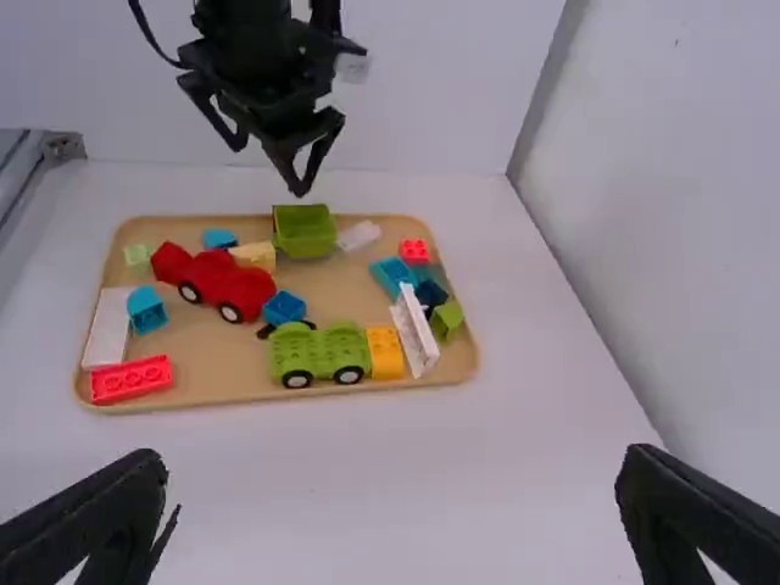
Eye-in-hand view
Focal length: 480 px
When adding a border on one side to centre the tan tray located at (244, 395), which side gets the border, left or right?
left

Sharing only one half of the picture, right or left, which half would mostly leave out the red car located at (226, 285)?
right

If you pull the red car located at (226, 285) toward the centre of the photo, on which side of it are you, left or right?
right

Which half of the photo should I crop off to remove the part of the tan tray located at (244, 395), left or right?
left

